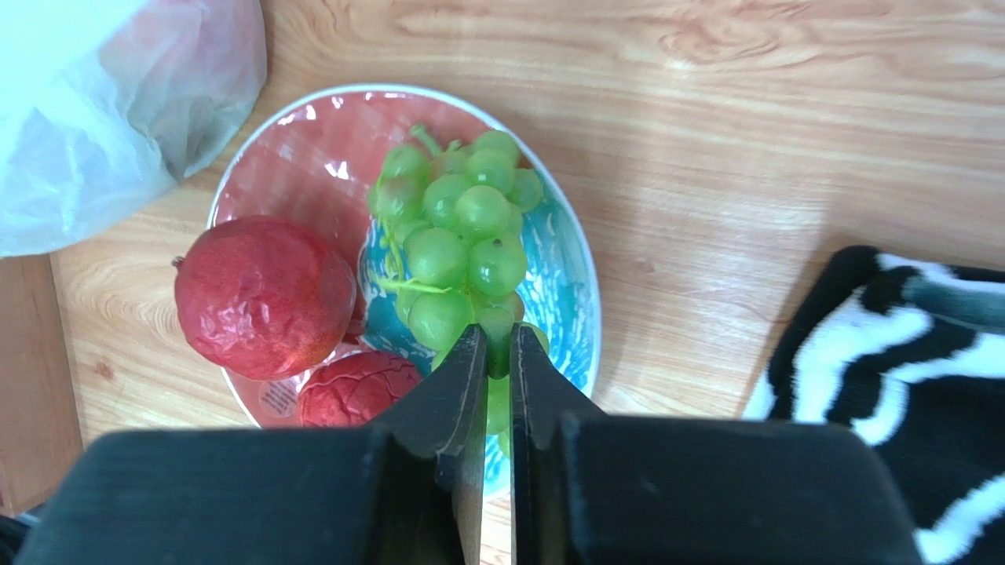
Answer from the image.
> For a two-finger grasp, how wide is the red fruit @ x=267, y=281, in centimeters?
About 7.6 cm.
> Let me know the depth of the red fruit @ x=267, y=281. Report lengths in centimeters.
About 21.4 cm.
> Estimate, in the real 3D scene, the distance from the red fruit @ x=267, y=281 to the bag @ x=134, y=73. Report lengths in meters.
About 0.095 m.
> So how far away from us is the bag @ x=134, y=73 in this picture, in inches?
About 7.8 in.
